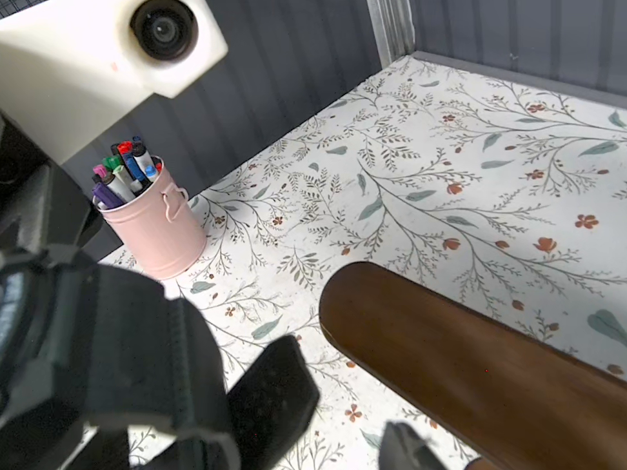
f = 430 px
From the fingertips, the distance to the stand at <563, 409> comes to 12.2 cm.
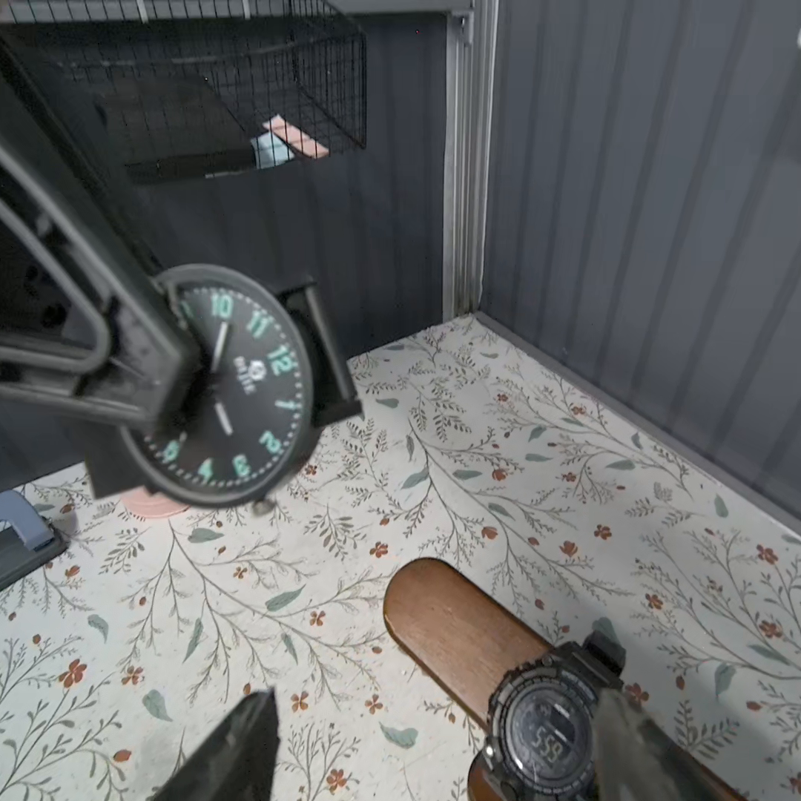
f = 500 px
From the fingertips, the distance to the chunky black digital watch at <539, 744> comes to 13.1 cm.
